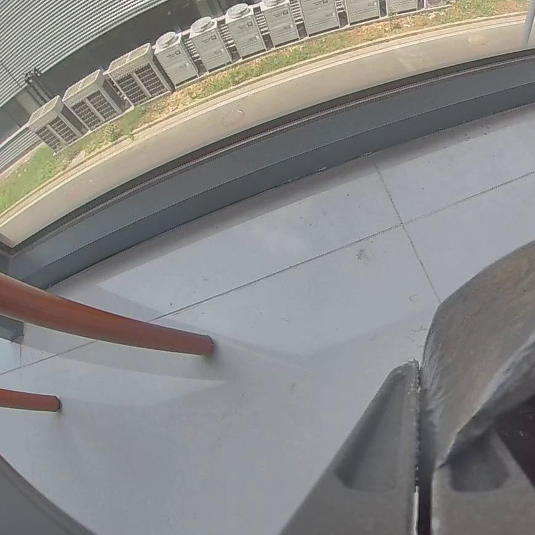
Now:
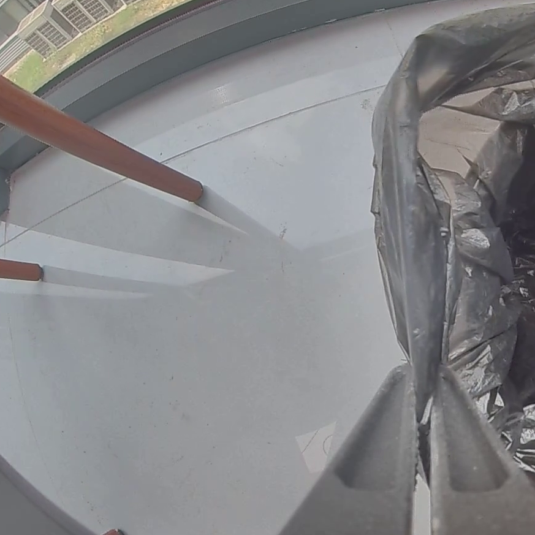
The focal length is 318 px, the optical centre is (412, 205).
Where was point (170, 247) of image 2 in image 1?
[186, 394]
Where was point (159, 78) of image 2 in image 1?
[166, 225]
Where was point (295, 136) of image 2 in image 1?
[297, 289]
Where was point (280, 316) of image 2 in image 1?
[295, 463]
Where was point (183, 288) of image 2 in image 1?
[201, 434]
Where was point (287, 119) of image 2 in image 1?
[289, 272]
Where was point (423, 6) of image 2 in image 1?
[408, 144]
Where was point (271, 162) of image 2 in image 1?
[276, 316]
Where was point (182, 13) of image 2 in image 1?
[184, 163]
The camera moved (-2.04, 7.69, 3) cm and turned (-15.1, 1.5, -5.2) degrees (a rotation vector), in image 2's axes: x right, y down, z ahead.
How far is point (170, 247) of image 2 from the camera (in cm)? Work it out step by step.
In image 1: (186, 394)
Lens distortion: too large to triangulate
Depth by eye ≈ 34.2 cm
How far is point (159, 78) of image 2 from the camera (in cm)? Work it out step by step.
In image 1: (166, 225)
Lens distortion: too large to triangulate
Depth by eye ≈ 38.4 cm
